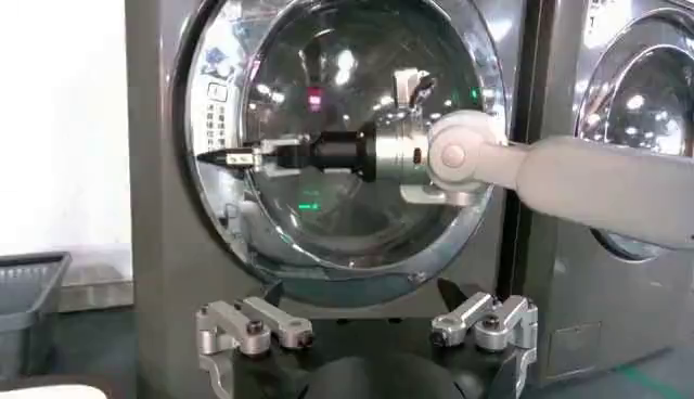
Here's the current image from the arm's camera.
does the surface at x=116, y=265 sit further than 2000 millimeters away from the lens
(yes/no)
no
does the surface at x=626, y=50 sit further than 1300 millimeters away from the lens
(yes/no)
no
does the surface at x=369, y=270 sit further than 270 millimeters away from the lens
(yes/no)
yes
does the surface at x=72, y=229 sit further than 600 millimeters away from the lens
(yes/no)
yes
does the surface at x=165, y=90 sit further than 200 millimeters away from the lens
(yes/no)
yes
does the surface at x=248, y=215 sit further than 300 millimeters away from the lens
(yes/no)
yes
